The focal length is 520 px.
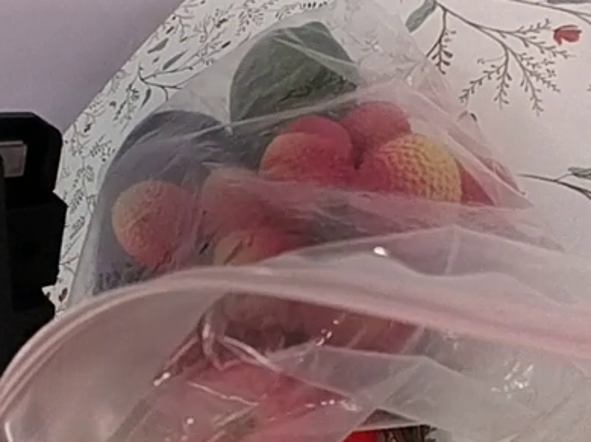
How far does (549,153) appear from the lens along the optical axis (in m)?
0.206

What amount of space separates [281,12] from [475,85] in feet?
0.687

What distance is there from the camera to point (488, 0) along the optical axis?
27.4cm

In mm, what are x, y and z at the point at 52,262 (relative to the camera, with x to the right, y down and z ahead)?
(-68, 11, 134)

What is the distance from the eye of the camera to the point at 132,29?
573 mm

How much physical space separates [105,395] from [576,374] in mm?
155

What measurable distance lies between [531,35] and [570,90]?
4.7 cm

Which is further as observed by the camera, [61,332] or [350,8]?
[350,8]

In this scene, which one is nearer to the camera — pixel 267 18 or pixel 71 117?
pixel 267 18

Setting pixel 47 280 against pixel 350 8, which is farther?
pixel 350 8

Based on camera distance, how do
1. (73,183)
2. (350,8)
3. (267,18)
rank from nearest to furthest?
(350,8) → (267,18) → (73,183)

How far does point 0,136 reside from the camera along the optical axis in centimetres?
11.4

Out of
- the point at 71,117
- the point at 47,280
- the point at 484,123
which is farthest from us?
the point at 71,117

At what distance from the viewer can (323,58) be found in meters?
0.230

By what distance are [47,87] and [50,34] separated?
6.5cm

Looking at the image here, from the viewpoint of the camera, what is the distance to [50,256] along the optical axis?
0.434 feet

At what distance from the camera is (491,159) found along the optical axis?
221mm

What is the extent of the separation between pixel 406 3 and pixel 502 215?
7.31 inches

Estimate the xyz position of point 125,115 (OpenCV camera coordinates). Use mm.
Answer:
(-161, -103, 470)

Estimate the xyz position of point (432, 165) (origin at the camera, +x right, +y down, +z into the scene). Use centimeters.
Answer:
(4.8, -2.0, 17.7)

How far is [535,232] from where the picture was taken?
0.616 feet

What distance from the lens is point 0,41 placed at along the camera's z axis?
50.2 centimetres

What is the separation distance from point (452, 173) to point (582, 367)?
0.082 meters
